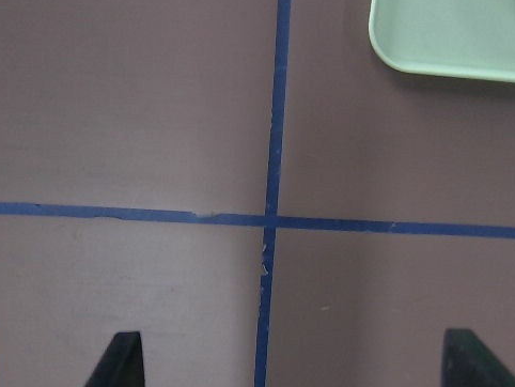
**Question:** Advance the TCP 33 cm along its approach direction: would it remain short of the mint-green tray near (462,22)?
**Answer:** No

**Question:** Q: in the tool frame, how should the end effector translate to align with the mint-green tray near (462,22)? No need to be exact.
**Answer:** 14 cm to the right, 14 cm up

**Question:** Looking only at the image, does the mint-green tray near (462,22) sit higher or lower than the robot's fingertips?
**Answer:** Higher

